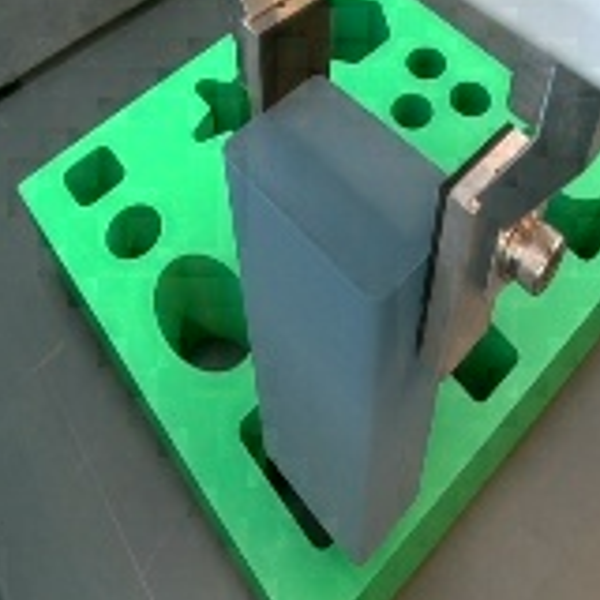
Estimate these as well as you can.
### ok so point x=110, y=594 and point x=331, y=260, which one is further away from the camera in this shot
point x=110, y=594

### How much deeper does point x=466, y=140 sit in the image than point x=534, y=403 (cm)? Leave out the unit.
4.5

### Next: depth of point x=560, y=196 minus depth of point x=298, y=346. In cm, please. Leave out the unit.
13.2

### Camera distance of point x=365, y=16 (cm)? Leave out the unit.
36.8

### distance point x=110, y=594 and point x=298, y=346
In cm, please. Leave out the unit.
16.1

